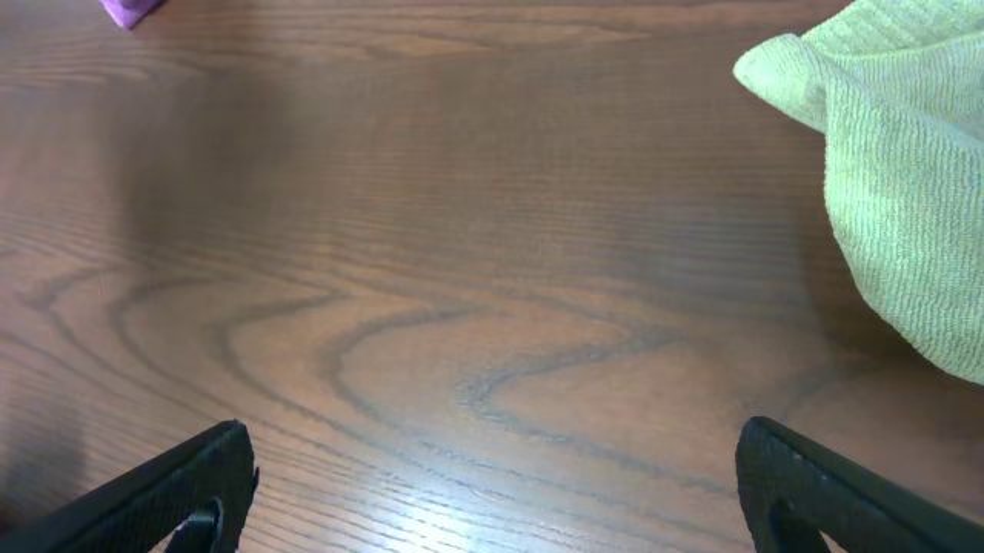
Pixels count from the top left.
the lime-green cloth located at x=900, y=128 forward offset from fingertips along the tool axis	4.7 inches
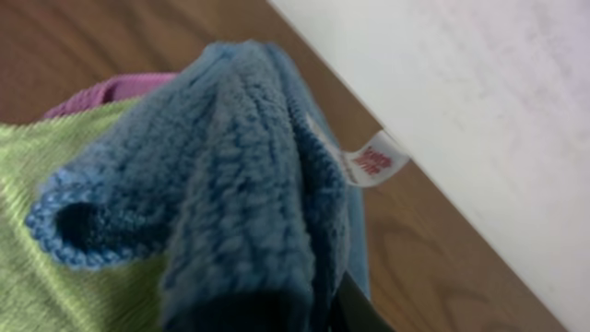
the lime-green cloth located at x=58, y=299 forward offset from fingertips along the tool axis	1.0 inches
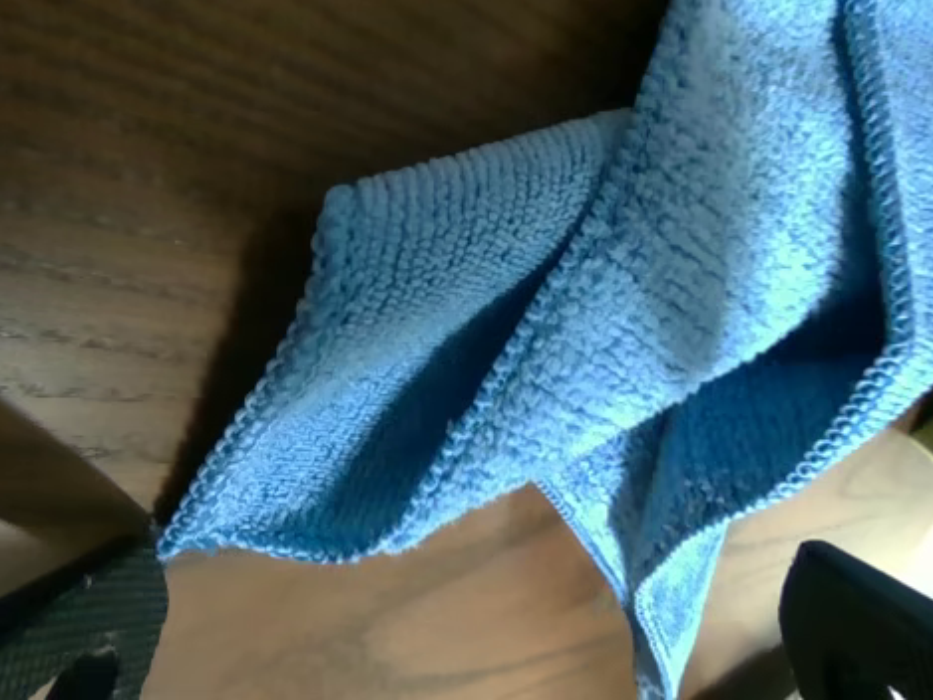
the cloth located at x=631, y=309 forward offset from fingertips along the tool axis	0.9 inches
